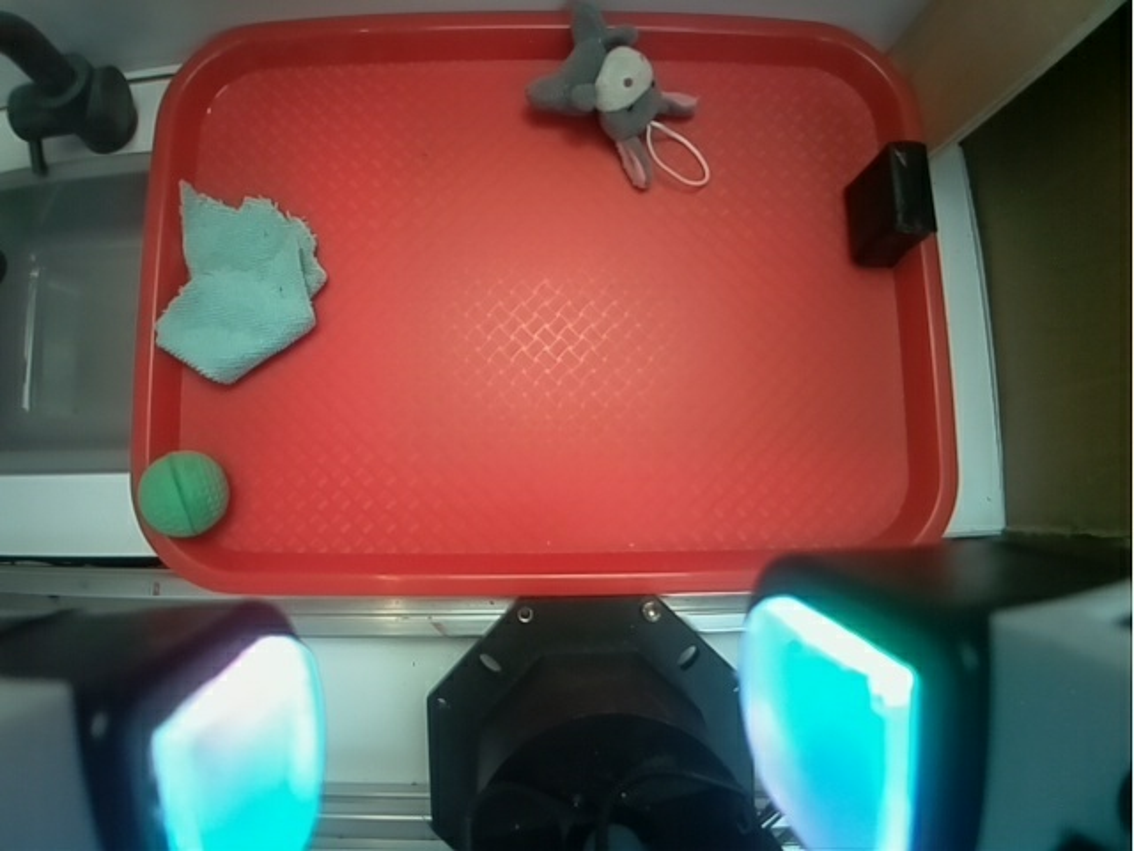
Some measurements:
[INFO] width of the black box in scene: 4.3 cm
[INFO] est. distance the counter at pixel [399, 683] to the black box at pixel [892, 202]: 33.1 cm
